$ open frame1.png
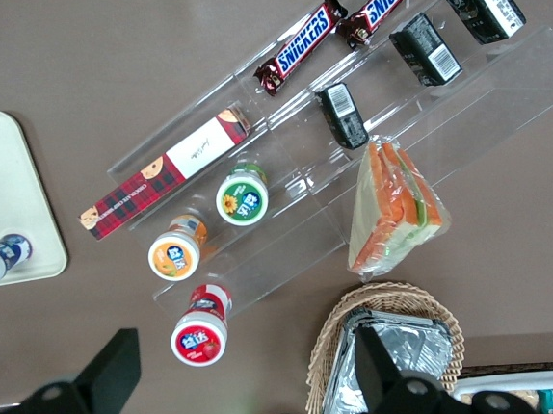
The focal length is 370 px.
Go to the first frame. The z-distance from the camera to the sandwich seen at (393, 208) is 31.9 cm.
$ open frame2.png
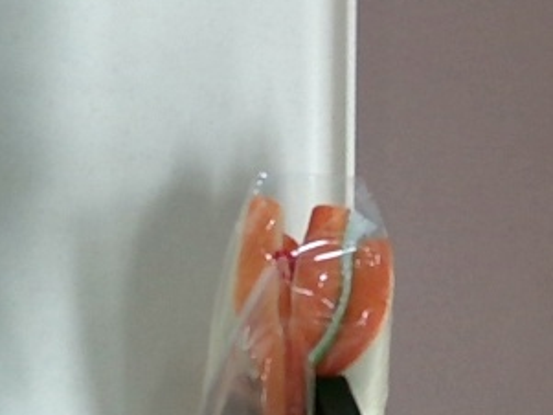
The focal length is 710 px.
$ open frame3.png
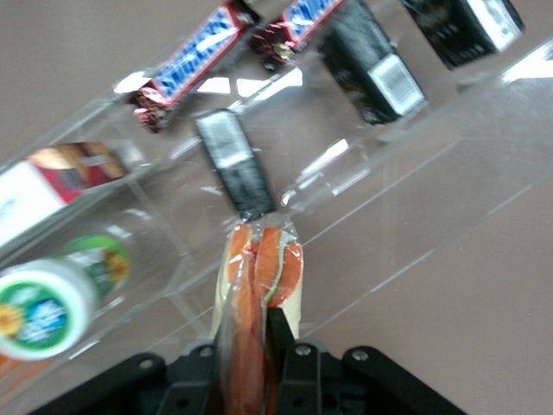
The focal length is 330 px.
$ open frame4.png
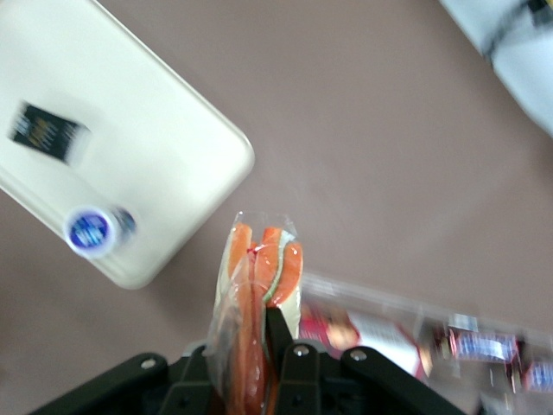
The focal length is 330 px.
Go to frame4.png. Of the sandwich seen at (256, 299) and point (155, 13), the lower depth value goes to the sandwich seen at (256, 299).
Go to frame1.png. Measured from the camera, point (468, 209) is 57.0 cm away.
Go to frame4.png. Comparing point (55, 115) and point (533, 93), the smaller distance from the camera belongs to point (55, 115).
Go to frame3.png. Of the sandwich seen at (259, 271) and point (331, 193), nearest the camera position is the sandwich seen at (259, 271).
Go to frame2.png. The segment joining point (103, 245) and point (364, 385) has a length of 11.3 cm.
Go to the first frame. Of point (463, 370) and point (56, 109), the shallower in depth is point (56, 109).
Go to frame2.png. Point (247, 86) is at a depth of 24.6 cm.
